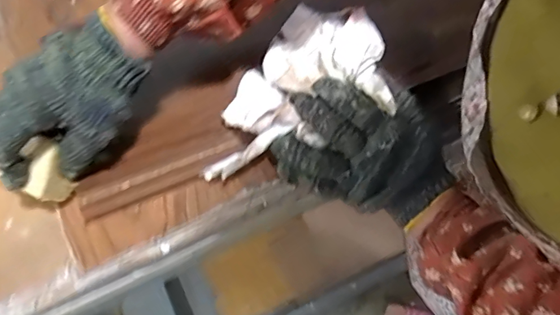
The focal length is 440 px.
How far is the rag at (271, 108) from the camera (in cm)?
37.1
